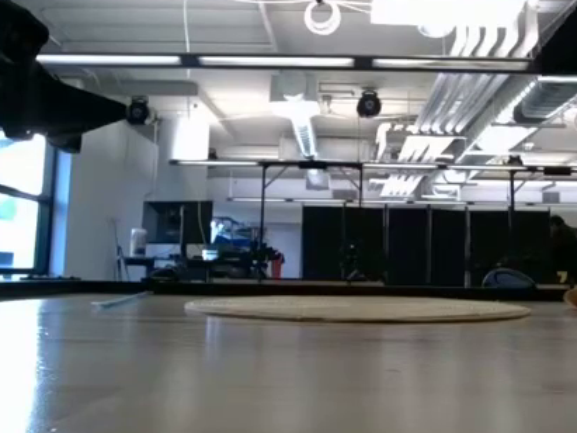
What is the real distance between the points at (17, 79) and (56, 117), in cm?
3.8
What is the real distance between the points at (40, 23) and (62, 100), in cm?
8.4
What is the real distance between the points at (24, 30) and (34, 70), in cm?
5.7
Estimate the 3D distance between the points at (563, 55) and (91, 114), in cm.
37.4
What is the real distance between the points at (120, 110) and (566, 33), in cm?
35.9
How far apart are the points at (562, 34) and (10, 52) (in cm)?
44.2
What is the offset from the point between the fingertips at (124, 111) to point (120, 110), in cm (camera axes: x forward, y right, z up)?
-0.5, -0.1, 0.0
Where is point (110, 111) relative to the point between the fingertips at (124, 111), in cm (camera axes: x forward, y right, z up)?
-0.8, -0.9, -0.2
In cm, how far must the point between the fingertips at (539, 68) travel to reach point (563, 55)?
1.5
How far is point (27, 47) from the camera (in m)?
0.415
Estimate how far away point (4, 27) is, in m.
0.382
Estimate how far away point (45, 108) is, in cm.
39.4
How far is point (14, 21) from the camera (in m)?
0.388
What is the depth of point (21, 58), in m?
0.415
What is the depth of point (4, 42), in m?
0.389
